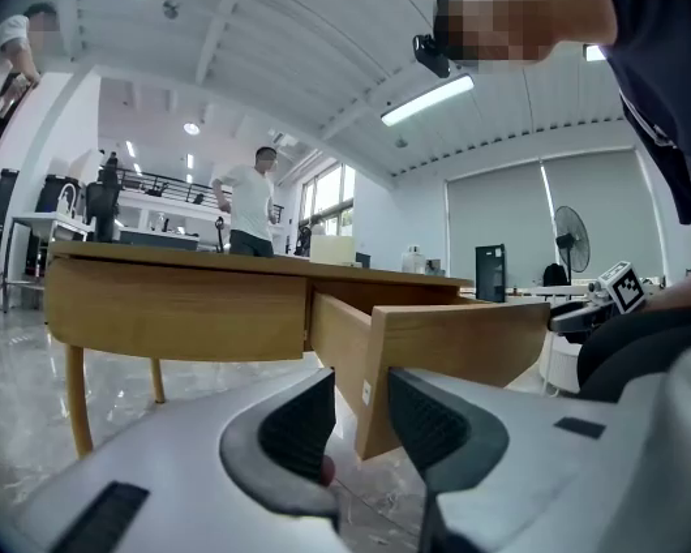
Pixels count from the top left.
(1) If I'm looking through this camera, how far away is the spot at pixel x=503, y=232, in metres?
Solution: 2.62
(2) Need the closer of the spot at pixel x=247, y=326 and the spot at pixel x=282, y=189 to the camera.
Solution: spot at pixel x=247, y=326
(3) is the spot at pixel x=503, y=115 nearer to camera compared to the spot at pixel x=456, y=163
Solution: yes
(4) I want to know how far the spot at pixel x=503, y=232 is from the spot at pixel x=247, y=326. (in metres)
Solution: 3.68
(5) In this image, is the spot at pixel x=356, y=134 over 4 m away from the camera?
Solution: no
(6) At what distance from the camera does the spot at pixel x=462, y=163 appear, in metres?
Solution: 2.95
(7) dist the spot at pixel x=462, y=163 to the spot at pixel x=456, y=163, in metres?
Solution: 0.10
